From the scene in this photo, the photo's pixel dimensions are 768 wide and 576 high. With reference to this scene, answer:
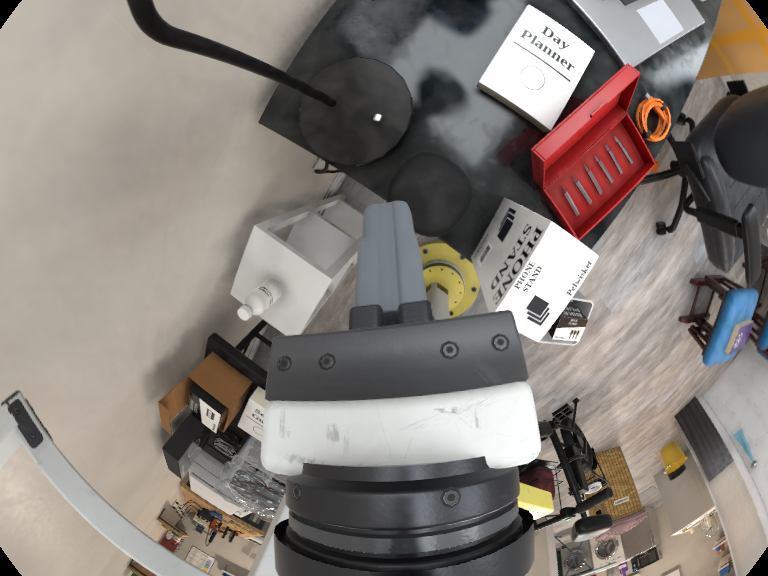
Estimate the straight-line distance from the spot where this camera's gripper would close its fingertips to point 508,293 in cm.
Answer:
14.7

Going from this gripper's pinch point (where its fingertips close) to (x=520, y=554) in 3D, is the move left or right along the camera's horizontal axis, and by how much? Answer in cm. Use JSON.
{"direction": "right", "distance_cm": 2.5}

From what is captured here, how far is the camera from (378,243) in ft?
0.343

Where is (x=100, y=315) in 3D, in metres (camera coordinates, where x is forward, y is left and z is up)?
(0.265, 0.430, -0.042)

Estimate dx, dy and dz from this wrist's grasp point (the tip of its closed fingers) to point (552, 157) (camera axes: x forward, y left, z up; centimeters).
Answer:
(14.4, -20.3, 12.5)

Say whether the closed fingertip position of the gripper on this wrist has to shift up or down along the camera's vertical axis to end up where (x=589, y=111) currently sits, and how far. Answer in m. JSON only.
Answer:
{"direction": "up", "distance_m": 0.147}

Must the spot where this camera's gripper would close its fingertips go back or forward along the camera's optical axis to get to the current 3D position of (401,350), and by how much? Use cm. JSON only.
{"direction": "back", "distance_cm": 5.8}

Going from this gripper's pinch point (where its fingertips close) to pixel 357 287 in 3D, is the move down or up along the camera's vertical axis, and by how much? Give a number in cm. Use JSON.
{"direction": "down", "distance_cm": 3.3}

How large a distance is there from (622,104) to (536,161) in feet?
0.647

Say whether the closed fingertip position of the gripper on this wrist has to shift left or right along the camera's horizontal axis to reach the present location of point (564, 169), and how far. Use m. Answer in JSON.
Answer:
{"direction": "right", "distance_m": 0.227}

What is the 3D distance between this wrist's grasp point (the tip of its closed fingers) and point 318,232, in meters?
0.745

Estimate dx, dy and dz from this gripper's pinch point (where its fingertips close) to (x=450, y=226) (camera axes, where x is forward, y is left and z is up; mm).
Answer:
(154, -67, 31)

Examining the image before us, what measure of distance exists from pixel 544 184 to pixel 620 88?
0.159 meters

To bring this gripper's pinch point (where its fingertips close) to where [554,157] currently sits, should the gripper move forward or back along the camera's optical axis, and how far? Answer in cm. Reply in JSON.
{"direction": "forward", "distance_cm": 14.8}

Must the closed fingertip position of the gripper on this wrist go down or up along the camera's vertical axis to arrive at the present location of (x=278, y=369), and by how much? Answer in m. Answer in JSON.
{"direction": "down", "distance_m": 0.056}

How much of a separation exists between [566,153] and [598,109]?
9.8 cm

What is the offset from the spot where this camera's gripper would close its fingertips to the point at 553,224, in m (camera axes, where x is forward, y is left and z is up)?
(0.065, -0.133, 0.017)

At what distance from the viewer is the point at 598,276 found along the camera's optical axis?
1055mm

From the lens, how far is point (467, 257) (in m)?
0.387

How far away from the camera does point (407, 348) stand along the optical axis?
0.068m
